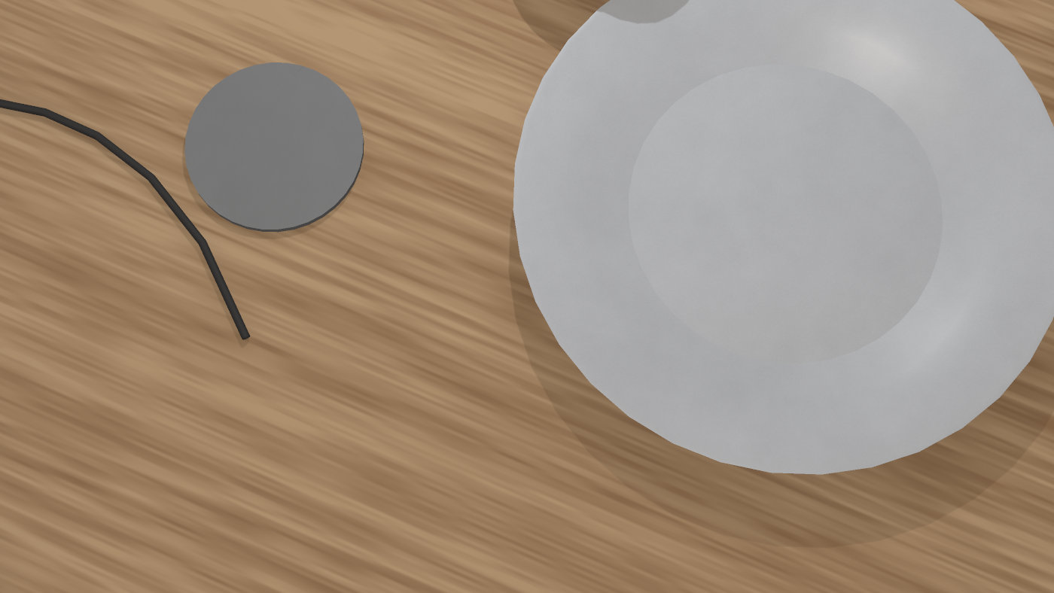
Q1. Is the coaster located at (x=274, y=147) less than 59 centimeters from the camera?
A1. no

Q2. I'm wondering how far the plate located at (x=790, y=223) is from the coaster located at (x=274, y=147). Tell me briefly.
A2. Approximately 25.7 centimeters.

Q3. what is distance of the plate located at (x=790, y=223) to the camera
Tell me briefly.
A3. 76.4 centimeters.

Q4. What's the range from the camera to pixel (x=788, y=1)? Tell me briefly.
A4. About 78.3 centimeters from the camera.

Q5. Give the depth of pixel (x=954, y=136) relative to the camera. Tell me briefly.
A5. Depth: 77.2 centimeters.

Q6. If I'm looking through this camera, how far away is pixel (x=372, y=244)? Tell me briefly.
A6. It's about 76.2 centimeters away.

